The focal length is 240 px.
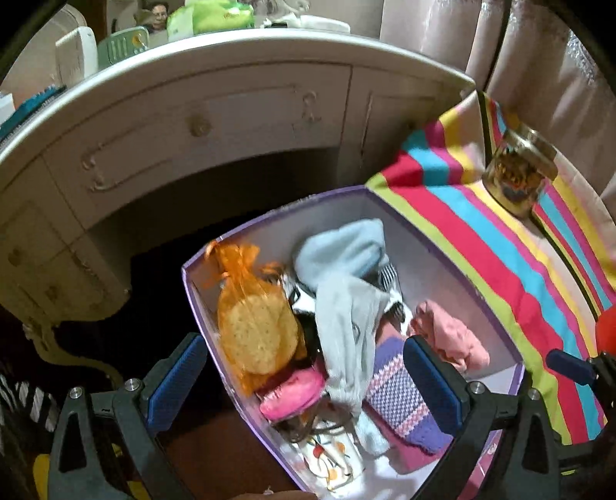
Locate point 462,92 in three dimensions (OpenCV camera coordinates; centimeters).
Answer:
(36.0, -39.3, 34.0)

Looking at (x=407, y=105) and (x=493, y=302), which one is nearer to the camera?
(x=493, y=302)

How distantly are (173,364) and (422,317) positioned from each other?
254 mm

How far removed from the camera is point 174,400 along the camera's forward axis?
0.231ft

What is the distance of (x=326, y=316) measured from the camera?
8.31 inches

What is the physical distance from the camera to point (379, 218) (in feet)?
0.948

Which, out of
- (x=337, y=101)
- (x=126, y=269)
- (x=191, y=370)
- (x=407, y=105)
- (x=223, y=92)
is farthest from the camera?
(x=126, y=269)

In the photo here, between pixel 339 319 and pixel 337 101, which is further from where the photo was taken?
pixel 337 101

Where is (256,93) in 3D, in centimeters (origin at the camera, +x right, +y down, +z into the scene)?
(-6.3, -22.8, 25.2)

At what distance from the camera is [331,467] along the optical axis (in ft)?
0.587

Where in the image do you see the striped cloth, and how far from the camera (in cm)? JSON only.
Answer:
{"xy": [481, 246], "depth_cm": 25.8}

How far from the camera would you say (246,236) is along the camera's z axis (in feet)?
0.787

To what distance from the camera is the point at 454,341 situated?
7.60 inches

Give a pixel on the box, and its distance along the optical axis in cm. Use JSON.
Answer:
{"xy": [410, 256], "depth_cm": 27.3}

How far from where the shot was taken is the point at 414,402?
0.176 meters

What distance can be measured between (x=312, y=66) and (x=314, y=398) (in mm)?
392

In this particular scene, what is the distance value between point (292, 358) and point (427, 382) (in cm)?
18.3

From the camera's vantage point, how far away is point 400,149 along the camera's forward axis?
0.323 meters

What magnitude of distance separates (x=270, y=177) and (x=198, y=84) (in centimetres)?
35.0
